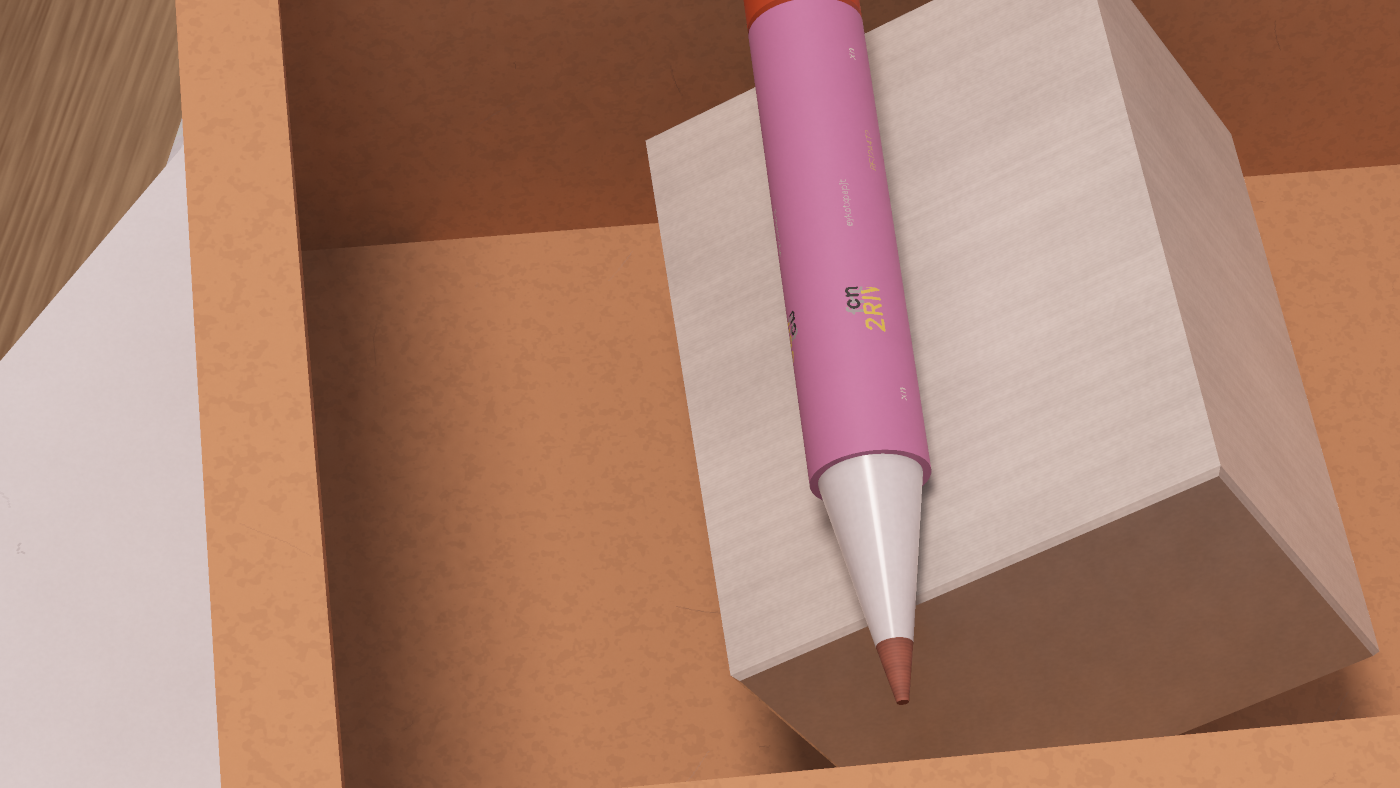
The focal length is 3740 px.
From the camera, how far is the marker located at (x=845, y=303), in mm? Return JSON.
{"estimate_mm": 480}
Point (x=94, y=5) — depth, in mm? Return JSON.
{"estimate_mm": 1645}
Next: point (x=353, y=296) or the box located at (x=1047, y=403), which is closer to the camera? Return JSON.
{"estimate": "box located at (x=1047, y=403)"}
